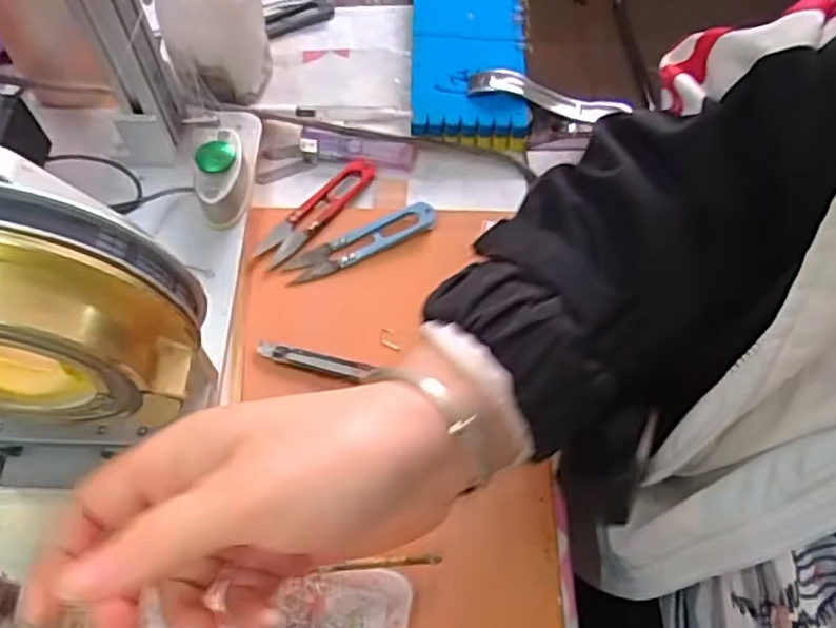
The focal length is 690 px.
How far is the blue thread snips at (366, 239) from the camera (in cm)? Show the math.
Edge pixels: (286, 270), (431, 206)
Real size ~ 10.1 cm
Apparent size = sqrt((431 - 286)**2 + (270 - 206)**2) = 158 px
Depth = focal length * real size / apparent size = 690 * 10.1 / 158 = 44.1 cm
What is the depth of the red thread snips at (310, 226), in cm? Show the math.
Edge pixels: (254, 260), (365, 161)
Real size ~ 9.7 cm
Apparent size = sqrt((365 - 254)**2 + (260 - 161)**2) = 149 px
Depth = focal length * real size / apparent size = 690 * 9.7 / 149 = 44.9 cm
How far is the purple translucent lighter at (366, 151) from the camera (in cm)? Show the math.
Edge pixels: (301, 140), (416, 158)
Real size ~ 8.0 cm
Apparent size = sqrt((416 - 301)**2 + (158 - 140)**2) = 116 px
Depth = focal length * real size / apparent size = 690 * 8.0 / 116 = 47.6 cm
